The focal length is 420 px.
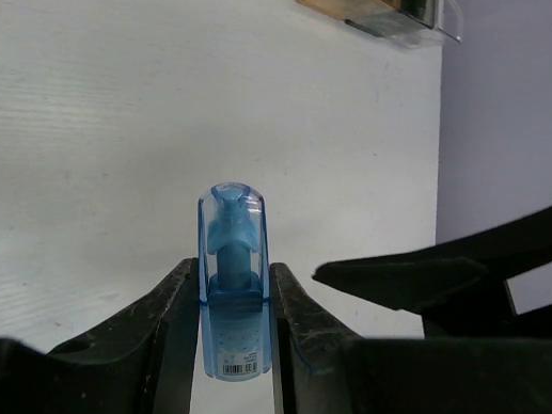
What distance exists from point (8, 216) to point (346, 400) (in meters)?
0.246

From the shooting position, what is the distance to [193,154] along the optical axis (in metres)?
0.322

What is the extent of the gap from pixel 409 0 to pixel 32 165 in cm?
44.1

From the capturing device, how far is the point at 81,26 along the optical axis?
25.3 cm

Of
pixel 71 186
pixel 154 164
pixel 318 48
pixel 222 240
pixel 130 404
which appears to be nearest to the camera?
pixel 130 404

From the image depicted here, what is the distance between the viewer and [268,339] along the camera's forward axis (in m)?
0.153

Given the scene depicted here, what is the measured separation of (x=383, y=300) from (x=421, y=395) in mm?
194

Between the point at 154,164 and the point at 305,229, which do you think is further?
the point at 305,229

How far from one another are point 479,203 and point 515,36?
0.248 meters

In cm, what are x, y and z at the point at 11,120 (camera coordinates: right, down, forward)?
(-14.9, -4.9, 22.7)

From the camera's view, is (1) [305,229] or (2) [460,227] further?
(2) [460,227]

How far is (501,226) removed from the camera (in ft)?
0.638

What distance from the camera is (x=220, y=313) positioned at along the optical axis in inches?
5.52

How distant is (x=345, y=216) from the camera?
1.592ft

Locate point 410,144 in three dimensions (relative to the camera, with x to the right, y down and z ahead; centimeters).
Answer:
(18.4, -8.5, 59.2)

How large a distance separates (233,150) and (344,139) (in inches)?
6.52

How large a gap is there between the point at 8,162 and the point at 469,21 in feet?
2.230

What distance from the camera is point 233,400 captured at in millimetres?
372

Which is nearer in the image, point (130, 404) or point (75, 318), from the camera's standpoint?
point (130, 404)

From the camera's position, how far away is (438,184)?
0.730 meters

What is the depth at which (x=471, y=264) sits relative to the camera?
0.189 meters

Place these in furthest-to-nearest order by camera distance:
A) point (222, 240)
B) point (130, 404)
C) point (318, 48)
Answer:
point (318, 48) → point (222, 240) → point (130, 404)

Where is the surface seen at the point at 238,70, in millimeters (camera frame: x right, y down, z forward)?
(-31, -112, 350)
